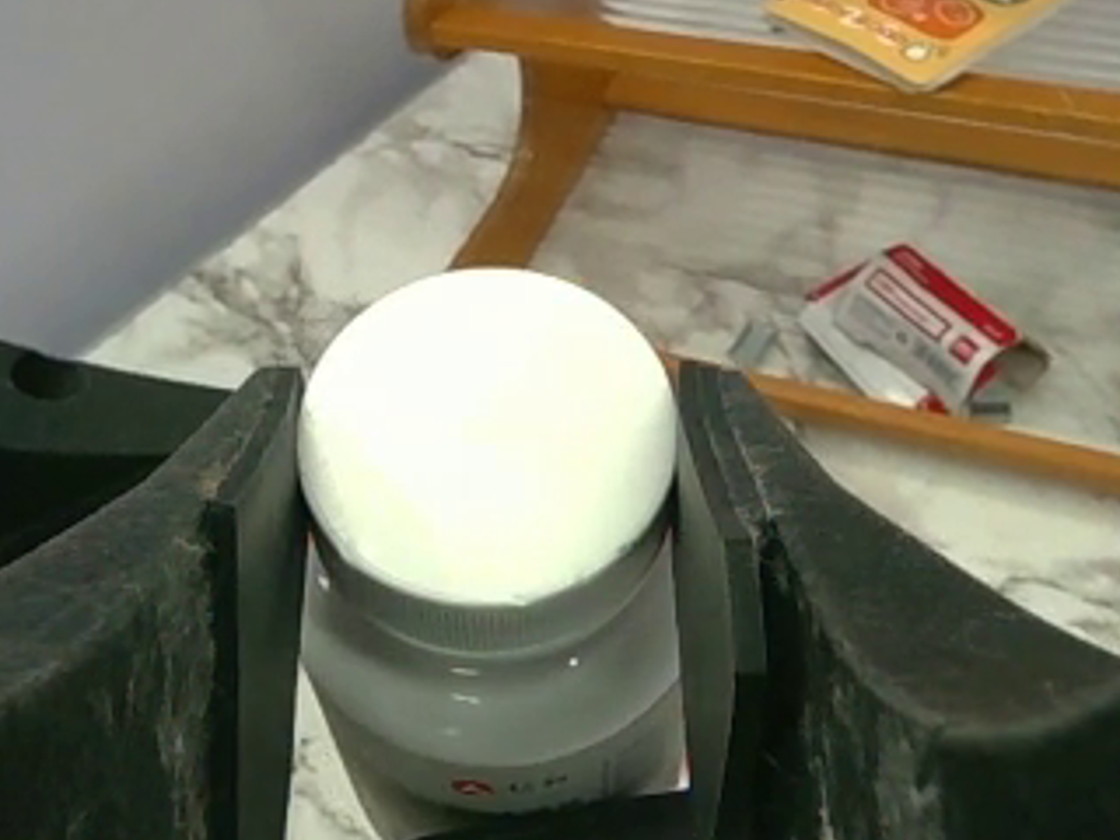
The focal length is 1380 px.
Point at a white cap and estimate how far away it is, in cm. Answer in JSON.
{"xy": [488, 439], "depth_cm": 13.6}
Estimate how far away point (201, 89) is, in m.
0.717
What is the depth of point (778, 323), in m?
0.611
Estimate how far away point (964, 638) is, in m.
0.077
